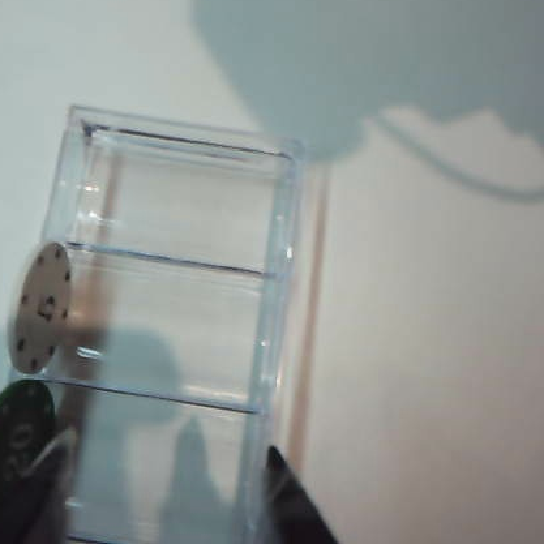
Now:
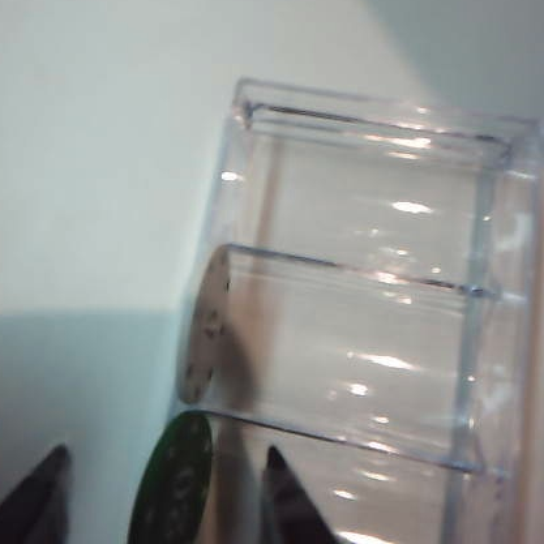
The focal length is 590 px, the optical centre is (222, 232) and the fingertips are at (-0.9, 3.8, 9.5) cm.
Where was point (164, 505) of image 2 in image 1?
out of view
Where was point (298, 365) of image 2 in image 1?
[129, 340]
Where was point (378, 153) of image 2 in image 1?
[198, 165]
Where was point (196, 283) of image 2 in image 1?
[24, 272]
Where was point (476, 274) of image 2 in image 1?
[271, 261]
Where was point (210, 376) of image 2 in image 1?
[52, 351]
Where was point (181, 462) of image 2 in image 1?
[18, 419]
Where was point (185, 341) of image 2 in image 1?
[14, 319]
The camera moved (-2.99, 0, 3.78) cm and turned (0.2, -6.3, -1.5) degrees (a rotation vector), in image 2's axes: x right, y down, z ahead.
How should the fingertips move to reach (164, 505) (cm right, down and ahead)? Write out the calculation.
Same point in image 1: out of view, so can't triangulate
Estimated depth ≈ 12.3 cm
Right of the camera = (x - centre x) · depth / focal length = (164 - 222) · 12.3 / 590 = -1.2 cm
Down from the camera = (y - centre y) · depth / focal length = (505 - 232) · 12.3 / 590 = 5.7 cm
Offset = (right, down, depth) - fingertips = (-1.2, 5.7, 12.3) - (-0.9, 3.8, 9.5) = (-0.3, 1.9, 2.8) cm
Would closing now pinch that exact spot? no
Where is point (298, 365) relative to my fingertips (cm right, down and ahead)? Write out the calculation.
Same point in image 1: (129, 340)
Lens distortion: small
Corrected for the turn = (129, 340) rotated by (-0.2, 6.3, 1.5) degrees = (192, 339)
Shift in x = 192 - 298 = -106 px
Pixels from centre = 192 - 222 = -30 px
Depth = (focal length · move right - pixels from centre · move ahead) / shift = (590 · (-2.99) - (-30) · 3.78) / (-106) = (-1764.1 - (-113.4)) / (-106) = -1650.7 / (-106) = 15.6 cm
Right of the camera = (x - centre x) · depth / focal length = (298 - 222) · 15.6 / 590 = 2.0 cm
Down from the camera = (y - centre y) · depth / focal length = (365 - 232) · 15.6 / 590 = 3.5 cm
Offset = (right, down, depth) - fingertips = (2.0, 3.5, 15.6) - (-0.9, 3.8, 9.5) = (2.9, -0.3, 6.1) cm
Would closing now pinch that exact spot? no
